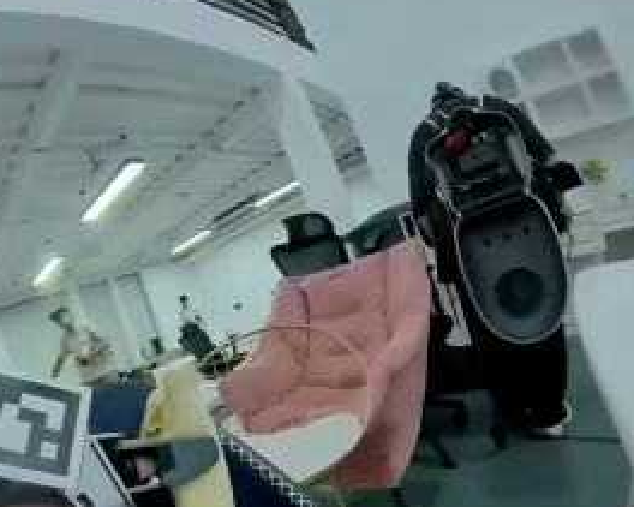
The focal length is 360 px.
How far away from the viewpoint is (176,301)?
5.390 m

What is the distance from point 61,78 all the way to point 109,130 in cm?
105.6

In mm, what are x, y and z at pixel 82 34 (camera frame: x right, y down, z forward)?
(-1029, -1178, 1531)

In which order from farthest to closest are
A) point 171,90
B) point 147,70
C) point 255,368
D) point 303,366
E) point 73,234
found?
point 73,234, point 171,90, point 147,70, point 303,366, point 255,368

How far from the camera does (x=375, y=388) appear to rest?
2.908 feet

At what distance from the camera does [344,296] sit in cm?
145.1

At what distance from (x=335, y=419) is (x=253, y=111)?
10.670 ft

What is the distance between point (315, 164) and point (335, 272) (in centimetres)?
154.0

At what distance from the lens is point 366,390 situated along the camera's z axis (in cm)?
120.4

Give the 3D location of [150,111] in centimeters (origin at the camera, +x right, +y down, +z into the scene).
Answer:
(-130.2, -126.9, 290.0)

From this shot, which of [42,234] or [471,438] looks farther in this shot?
[42,234]

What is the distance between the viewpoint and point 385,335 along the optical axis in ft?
4.342

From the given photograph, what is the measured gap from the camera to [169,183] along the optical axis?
421.4 cm

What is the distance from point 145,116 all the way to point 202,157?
3.345 feet

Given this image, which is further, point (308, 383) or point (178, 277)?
point (178, 277)

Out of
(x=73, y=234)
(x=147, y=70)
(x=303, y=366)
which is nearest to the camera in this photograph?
(x=303, y=366)

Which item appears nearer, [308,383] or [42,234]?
[308,383]

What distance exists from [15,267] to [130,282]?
5.841 feet

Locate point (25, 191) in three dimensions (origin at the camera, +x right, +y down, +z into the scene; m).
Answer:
(-2.328, -0.687, 2.454)

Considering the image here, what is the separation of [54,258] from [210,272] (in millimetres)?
2457

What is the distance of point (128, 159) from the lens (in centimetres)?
289.0

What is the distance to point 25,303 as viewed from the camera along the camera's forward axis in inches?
155.54

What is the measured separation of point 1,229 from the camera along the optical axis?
2.750 meters
